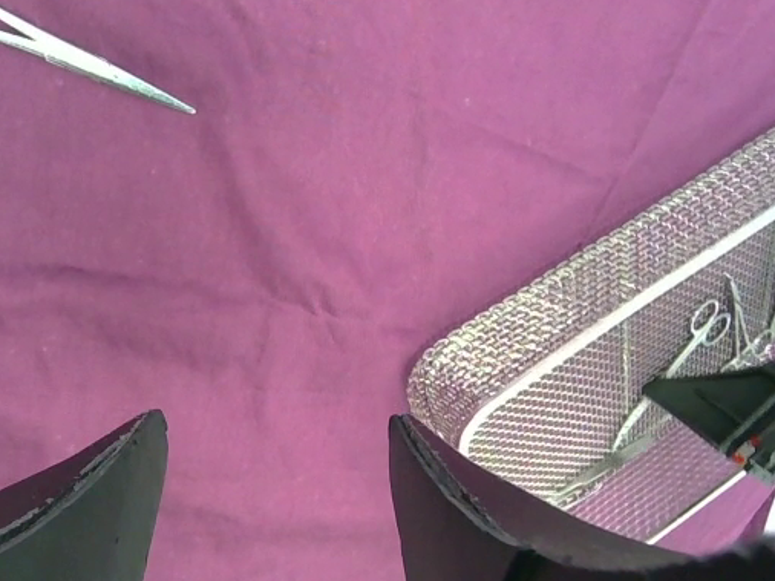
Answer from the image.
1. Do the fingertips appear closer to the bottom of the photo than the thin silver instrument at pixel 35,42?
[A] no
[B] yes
[B]
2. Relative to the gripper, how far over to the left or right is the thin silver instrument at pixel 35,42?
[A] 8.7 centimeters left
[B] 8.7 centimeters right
[A]
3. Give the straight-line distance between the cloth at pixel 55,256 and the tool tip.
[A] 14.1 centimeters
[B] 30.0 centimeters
[A]
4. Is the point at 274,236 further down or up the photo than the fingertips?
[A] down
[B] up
[B]
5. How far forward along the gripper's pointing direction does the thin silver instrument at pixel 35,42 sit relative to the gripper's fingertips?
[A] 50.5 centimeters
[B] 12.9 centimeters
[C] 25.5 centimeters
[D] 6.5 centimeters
[B]
